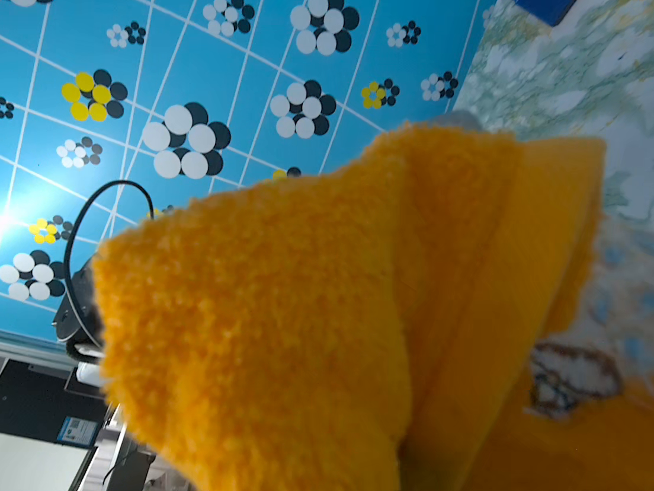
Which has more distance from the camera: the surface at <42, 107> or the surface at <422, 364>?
The surface at <42, 107>

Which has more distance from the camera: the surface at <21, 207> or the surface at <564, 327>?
The surface at <21, 207>

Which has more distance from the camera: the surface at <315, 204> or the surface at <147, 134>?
The surface at <147, 134>

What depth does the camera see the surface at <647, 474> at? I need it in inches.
Approximately 3 inches

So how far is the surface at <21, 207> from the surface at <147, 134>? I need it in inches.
Approximately 11 inches

